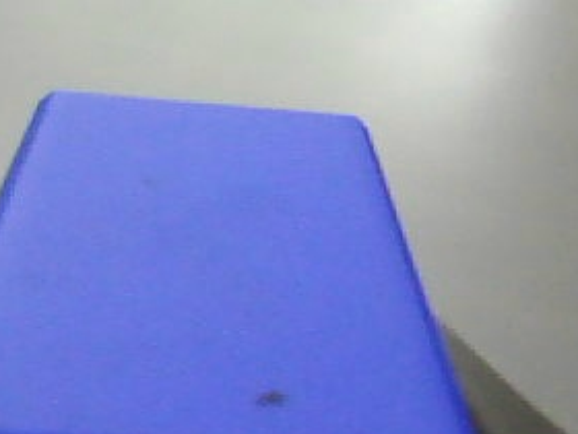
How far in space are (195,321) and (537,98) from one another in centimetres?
181.0

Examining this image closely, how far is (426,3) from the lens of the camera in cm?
203.7

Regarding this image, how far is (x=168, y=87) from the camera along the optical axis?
1776mm

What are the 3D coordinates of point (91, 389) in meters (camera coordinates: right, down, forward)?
(-0.018, 0.016, 0.093)

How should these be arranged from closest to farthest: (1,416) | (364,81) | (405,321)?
1. (1,416)
2. (405,321)
3. (364,81)

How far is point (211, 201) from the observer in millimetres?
125

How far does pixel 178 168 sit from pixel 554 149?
168.3 centimetres

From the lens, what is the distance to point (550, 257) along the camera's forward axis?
1570 mm

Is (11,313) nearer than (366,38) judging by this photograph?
Yes

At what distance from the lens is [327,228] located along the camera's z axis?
123mm

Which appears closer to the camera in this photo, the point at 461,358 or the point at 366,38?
the point at 461,358

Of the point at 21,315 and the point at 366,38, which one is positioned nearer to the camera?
the point at 21,315

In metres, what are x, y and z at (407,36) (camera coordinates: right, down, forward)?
(0.225, -0.344, 1.951)

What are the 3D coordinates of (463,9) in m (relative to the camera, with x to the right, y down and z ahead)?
(0.342, -0.410, 2.030)

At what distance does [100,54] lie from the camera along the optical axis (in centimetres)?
182.3

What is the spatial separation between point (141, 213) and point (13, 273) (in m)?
0.019

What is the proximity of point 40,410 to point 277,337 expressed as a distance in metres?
0.025

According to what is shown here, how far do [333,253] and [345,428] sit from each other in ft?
0.097

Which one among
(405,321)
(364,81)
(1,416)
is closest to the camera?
(1,416)

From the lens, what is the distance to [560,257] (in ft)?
5.156

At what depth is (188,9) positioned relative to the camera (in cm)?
195.0

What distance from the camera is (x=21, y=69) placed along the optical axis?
176.8cm

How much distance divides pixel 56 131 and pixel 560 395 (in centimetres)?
133.4
